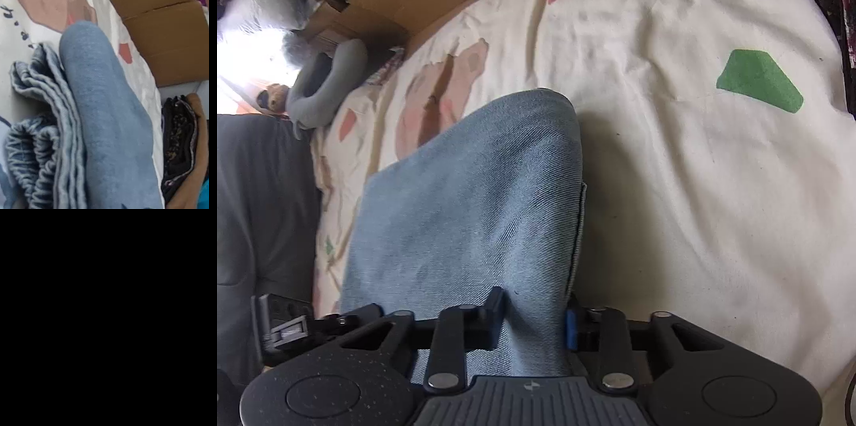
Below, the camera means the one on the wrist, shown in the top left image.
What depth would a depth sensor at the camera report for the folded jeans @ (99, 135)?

approximately 0.132 m

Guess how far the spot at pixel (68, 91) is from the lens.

approximately 0.147 m

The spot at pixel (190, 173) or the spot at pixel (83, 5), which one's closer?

the spot at pixel (83, 5)

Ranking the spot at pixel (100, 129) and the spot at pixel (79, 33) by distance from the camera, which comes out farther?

the spot at pixel (79, 33)

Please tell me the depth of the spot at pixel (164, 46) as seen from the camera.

approximately 0.599 m

